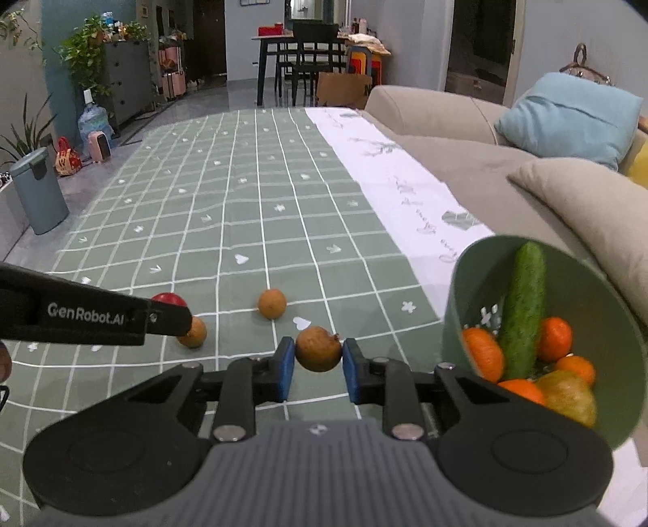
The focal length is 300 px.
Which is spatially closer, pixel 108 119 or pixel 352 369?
pixel 352 369

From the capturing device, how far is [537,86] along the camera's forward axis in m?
0.679

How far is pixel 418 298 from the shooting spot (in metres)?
0.276

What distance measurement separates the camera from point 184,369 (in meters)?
0.084

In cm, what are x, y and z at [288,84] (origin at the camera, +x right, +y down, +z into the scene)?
(-37.7, -229.3, 315.2)

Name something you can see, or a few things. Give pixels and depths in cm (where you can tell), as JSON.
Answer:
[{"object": "green bowl", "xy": [458, 292]}, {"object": "brown longan", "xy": [318, 350], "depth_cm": 12.9}, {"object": "cucumber", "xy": [523, 308], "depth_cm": 19.1}]

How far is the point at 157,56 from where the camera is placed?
10.554ft

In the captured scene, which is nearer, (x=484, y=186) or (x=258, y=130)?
(x=484, y=186)

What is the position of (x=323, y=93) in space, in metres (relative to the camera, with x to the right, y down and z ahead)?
(0.029, -1.438, 2.116)

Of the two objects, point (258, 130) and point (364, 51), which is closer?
point (258, 130)

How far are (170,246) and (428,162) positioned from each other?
0.476 metres

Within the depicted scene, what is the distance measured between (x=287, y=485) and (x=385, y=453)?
0.019 m

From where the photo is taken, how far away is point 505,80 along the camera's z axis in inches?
116.63

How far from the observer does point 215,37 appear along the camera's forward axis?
3595mm

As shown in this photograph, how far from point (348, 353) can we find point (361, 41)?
9.171 ft

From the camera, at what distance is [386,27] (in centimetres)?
208.4

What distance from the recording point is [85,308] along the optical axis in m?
0.071

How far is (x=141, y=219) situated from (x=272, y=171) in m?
0.218
